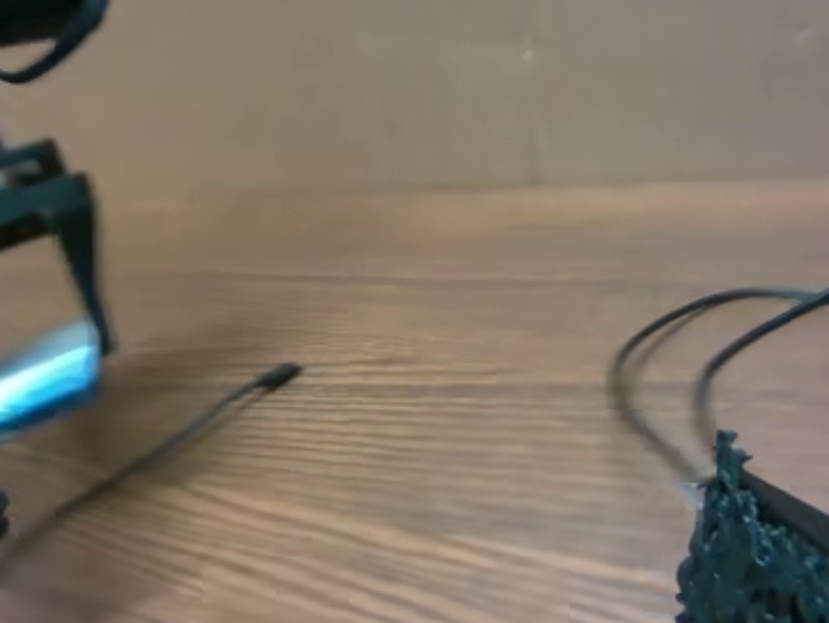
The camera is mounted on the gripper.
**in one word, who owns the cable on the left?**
unknown

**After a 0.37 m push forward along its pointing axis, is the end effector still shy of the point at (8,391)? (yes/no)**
No.

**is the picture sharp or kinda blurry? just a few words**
fairly blurry overall

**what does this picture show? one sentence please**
a wood-grain surface with dark cables on it, a dark bracket-like part and a shiny blue object at the left edge, a rough dark textured piece at the bottom right, and a plain brownish wall behind.

